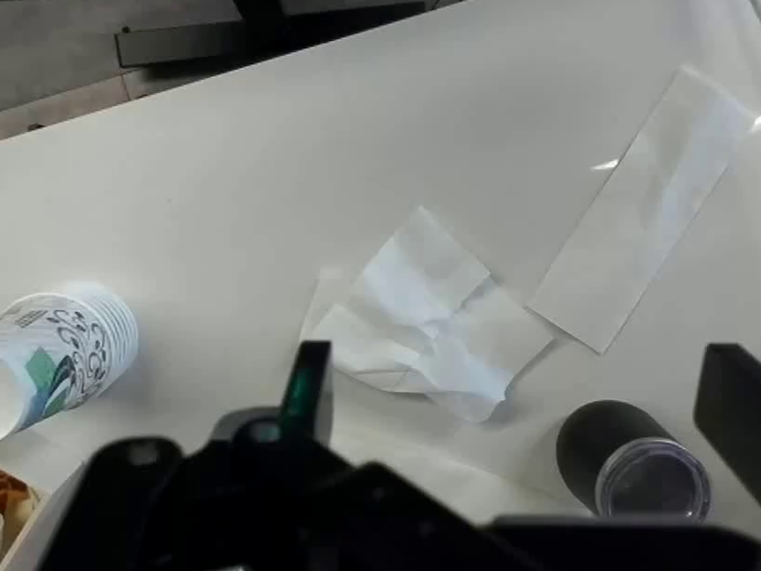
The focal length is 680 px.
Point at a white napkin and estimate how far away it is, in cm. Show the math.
Pixel: (431, 331)
Edge pixels: (362, 272), (498, 402)
Size in the image = sqrt((498 - 362)^2 + (402 - 272)^2) = 188 px
True size: about 15.8 cm
Depth = focal length * true size / size in the image = 680 * 15.8 / 188 = 57.1 cm
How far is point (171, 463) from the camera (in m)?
0.106
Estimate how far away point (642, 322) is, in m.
0.589
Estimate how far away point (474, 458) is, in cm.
59.7
